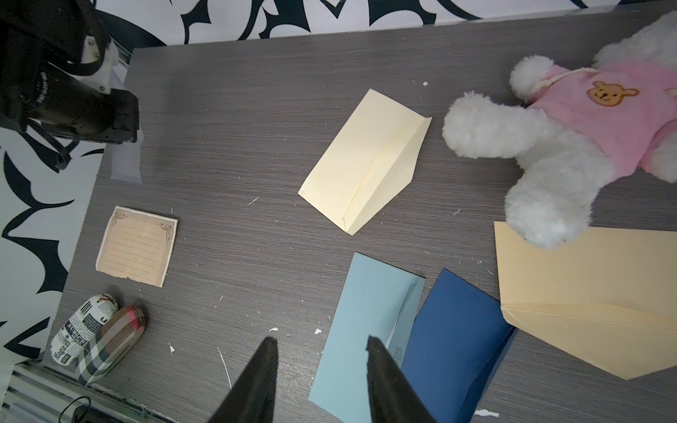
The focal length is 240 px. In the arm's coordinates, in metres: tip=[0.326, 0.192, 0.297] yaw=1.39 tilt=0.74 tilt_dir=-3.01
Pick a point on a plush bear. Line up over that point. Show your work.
Plush bear: pixel (549, 146)
Going straight down, the gripper lands at: (378, 294)
Offset right in the image ≈ 0.206 m
Offset up in the image ≈ 0.161 m
Image right, in the arm's axes = (cos(yaw), sin(yaw)) = (cos(1.39), sin(1.39)) = (0.180, 0.984)
Image up, in the arm's axes = (-sin(yaw), cos(yaw)) = (-0.984, 0.180)
Move = offset right * image right + offset up * image up = 0.206 * (0.180, 0.984) + 0.161 * (-0.984, 0.180) = (-0.121, 0.232) m
Target = tip + move = (0.326, 0.192) + (-0.121, 0.232) = (0.205, 0.424) m
Distance to move = sqrt((-0.121)^2 + 0.232^2) = 0.262 m
Already lined up (within 0.02 m)? 0.262 >= 0.02, so no
